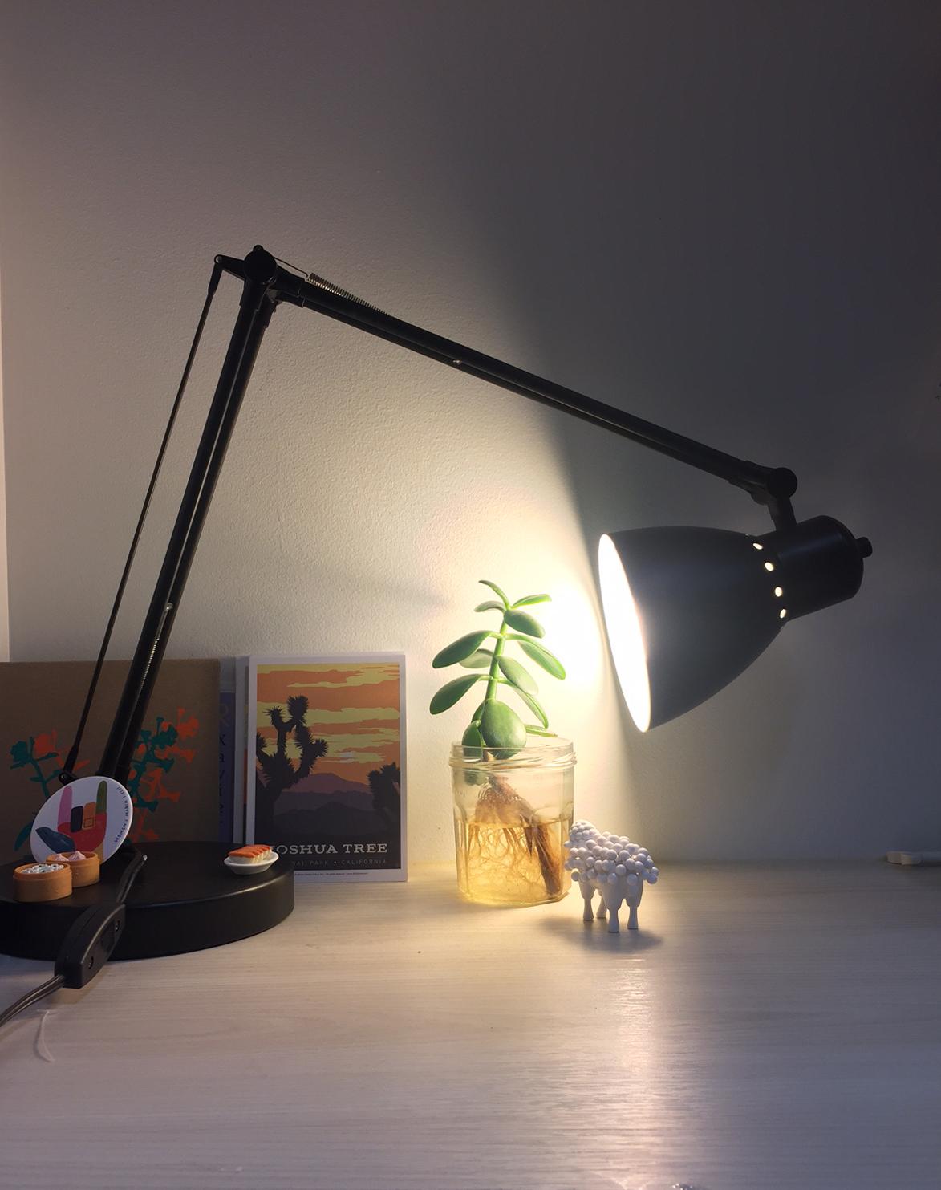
### Before I do anything, I need to know how wide the glass jar is. Report lengths in m.
0.075 m

### How long is the white sheep figurine, in m?
0.075 m

### How wide does the hand have to open to take the white sheep figurine, in m?
0.046 m

### gripper aperture needed for the illustrated coaster, in m?
0.067 m

### Would a 0.2 m slot accommodate the lamp arm @ (416, 342) widthwise? Return a boolean.
False

### Roughly how long would you say the lamp shade is, in m?
0.162 m

### Quick check: width of the joshua tree postcard @ (330, 763), in m?
0.107 m

